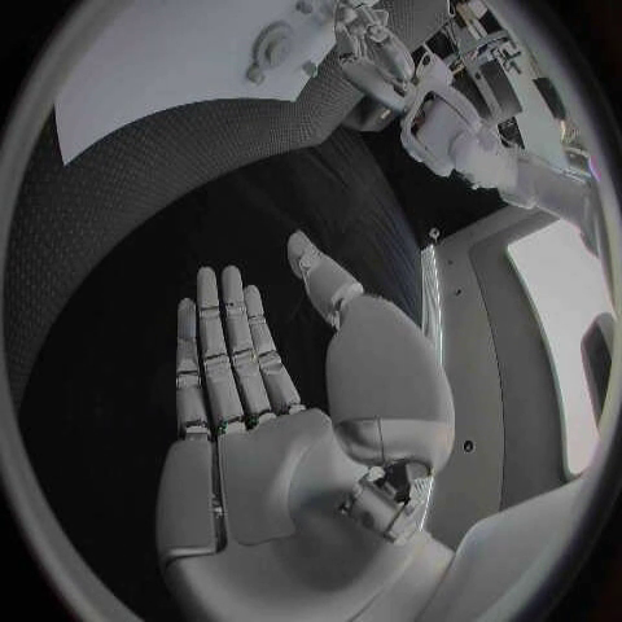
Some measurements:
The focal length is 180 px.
[request] Which object, point (249,157) or point (334,210), has more distance to the camera?
[reply] Point (334,210)
[request] Please determine how far apart point (334,210) and point (301,195) are. Report lengths in centimetres.
[reply] 33.7cm
[request] I'd like the distance from the camera to point (267,125). Report lengths in centimetres.
[reply] 28.6cm
[request] Camera-to-point (341,176) range? Report lengths in centimetres.
[reply] 141.9cm
[request] depth from camera for point (219,145)
Report lengths in centimetres.
[reply] 23.1cm
